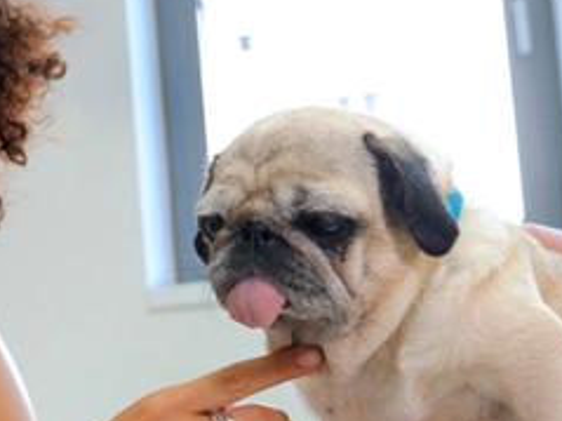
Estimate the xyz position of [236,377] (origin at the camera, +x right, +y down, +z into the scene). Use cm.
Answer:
(-3, 13, 78)

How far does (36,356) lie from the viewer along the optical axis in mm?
2309

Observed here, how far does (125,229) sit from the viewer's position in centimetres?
231

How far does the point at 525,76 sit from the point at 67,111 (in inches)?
40.3

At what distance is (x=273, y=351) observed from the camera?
90 cm

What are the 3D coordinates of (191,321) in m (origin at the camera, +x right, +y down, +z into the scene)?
(-0.19, 0.24, 2.25)

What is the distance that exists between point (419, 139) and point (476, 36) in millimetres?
1582

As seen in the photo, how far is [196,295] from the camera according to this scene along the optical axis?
7.41ft

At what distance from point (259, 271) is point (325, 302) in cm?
6

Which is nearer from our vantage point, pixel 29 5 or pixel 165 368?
pixel 29 5

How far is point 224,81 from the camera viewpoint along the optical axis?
262cm

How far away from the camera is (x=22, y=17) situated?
118 centimetres

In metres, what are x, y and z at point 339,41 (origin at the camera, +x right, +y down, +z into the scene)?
(0.13, -0.39, 2.52)

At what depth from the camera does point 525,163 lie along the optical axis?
2.39m

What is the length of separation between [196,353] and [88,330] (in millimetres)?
260

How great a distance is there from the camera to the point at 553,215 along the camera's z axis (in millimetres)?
2359

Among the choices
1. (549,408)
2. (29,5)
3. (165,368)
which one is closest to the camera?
(549,408)

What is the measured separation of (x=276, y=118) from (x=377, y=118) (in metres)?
0.09

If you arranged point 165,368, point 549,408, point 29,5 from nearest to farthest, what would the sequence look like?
point 549,408
point 29,5
point 165,368

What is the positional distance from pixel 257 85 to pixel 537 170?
70 centimetres

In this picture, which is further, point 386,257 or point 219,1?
point 219,1

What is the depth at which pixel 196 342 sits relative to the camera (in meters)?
2.24

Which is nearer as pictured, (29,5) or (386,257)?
(386,257)
